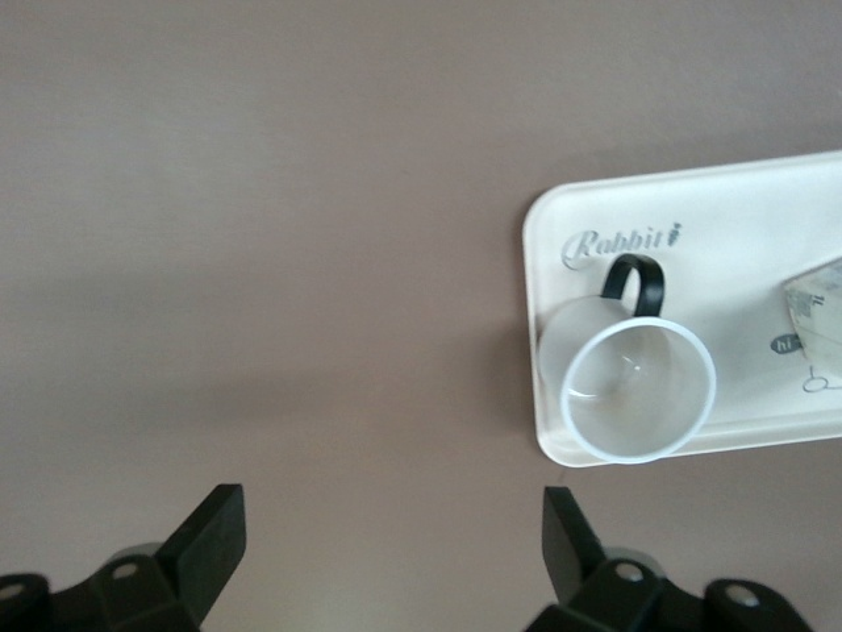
1. which way to nudge the arm for the tray at 732,231, left or right
right
2. Relative to where the hand is now, is the cup at 629,378 left or right?
right
3. Using the camera on the wrist, should the hand be nudged up or down to point right at the tray at 732,231?
up
